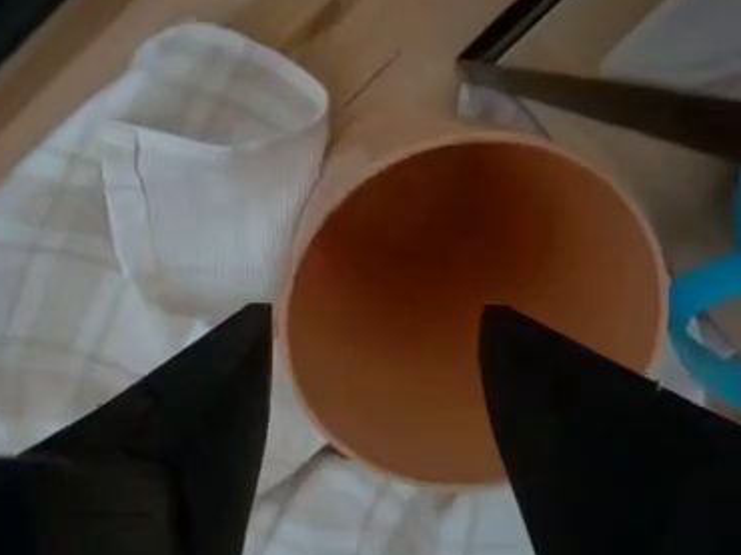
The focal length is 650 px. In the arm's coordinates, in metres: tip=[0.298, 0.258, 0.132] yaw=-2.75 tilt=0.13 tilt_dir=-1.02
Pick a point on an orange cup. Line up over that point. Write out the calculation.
Orange cup: at (401, 243)
Spot straight below the gripper: (366, 208)
Error right in the picture ≈ 0.013 m
Error up in the picture ≈ -0.013 m
Picture right, in the arm's axes = (cos(yaw), sin(yaw)) = (cos(-2.75), sin(-2.75)) = (-0.924, -0.382)
Picture up, in the arm's axes = (-sin(yaw), cos(yaw)) = (0.382, -0.924)
Move = error right × picture right + error up × picture up = 0.013 × (-0.924, -0.382) + (-0.013) × (0.382, -0.924) = (-0.017, 0.007) m
Goal = tip + move = (0.298, 0.258) + (-0.017, 0.007) = (0.281, 0.265) m
Distance to move = √((-0.017)² + 0.007²) = 0.018 m
Already lined up (within 0.02 m)? 0.018 < 0.02, so yes
